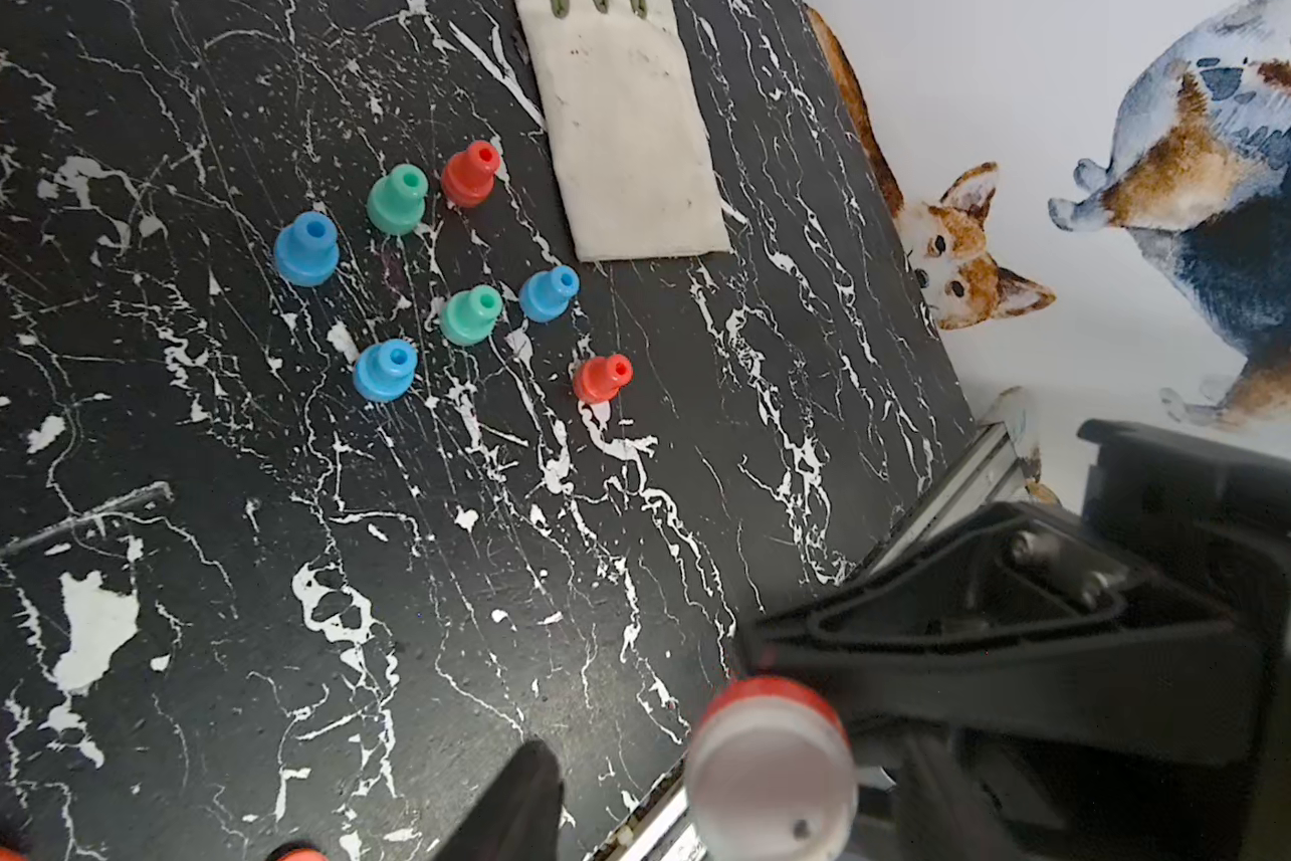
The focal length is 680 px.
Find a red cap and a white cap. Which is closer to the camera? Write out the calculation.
Red cap: at (470, 168), depth ≈ 36.2 cm
White cap: at (772, 767), depth ≈ 9.9 cm
Compare the depths: 9.9 < 36.2
Closer: white cap
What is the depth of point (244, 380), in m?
0.307
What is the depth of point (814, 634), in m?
0.121
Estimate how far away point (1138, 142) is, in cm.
54.8
